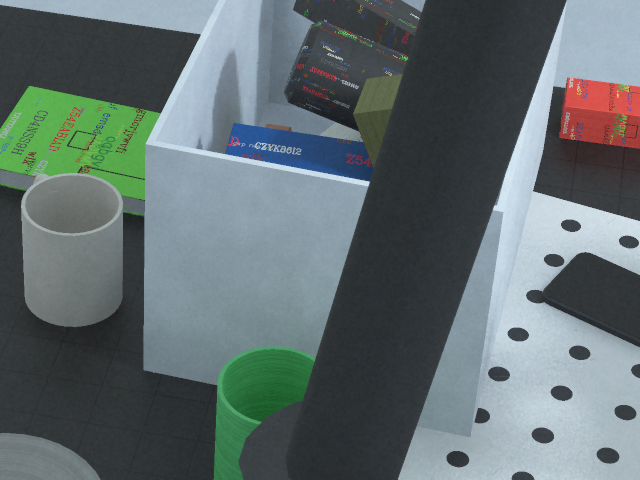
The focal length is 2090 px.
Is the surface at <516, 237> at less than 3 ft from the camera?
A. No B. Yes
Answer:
A
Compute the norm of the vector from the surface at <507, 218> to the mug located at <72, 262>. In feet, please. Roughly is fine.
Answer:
1 ft
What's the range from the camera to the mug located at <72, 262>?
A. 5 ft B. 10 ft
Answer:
A
